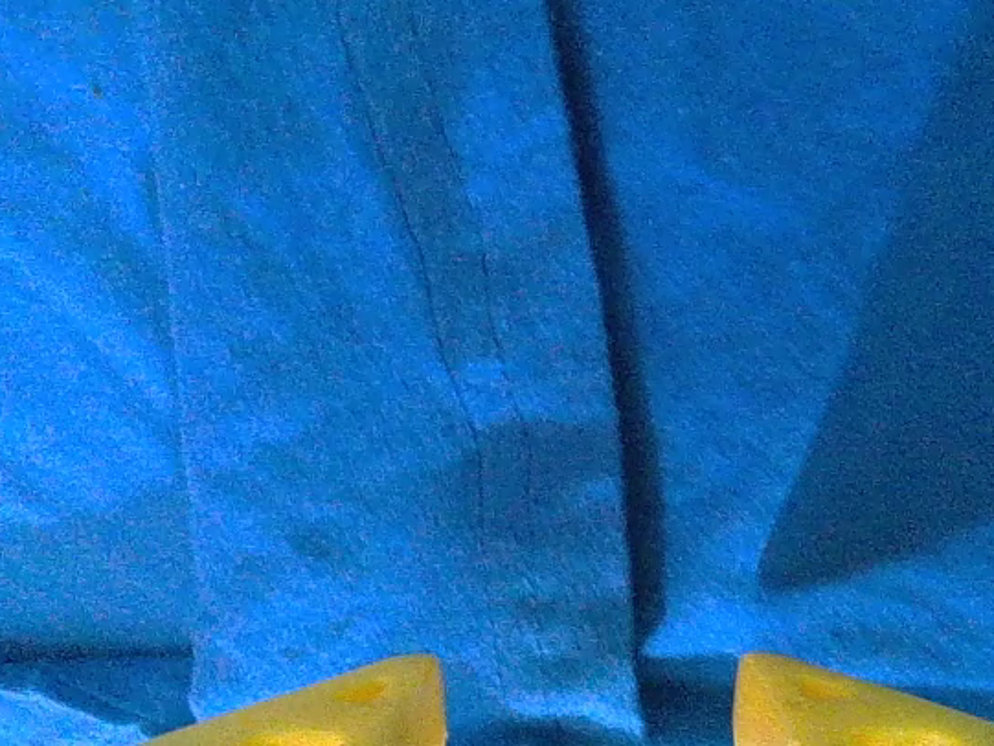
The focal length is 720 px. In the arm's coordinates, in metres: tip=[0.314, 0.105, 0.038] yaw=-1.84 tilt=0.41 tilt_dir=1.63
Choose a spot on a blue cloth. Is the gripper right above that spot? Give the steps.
Blue cloth: pixel (592, 340)
Where the gripper would land: (629, 603)
Gap right in the picture ≈ -0.006 m
Gap up in the picture ≈ 0.042 m
Picture right, in the arm's axes = (cos(yaw), sin(yaw)) = (cos(-1.84), sin(-1.84)) = (-0.266, -0.964)
Picture up, in the arm's axes = (-sin(yaw), cos(yaw)) = (0.964, -0.266)
Move = gap right × picture right + gap up × picture up = -0.006 × (-0.266, -0.964) + 0.042 × (0.964, -0.266) = (0.042, -0.005) m
Goal = tip + move = (0.314, 0.105) + (0.042, -0.005) = (0.356, 0.100) m
Distance to move = √(0.042² + (-0.005)²) = 0.042 m
Lined up (within 0.02 m)? 0.042 ≥ 0.02, so no
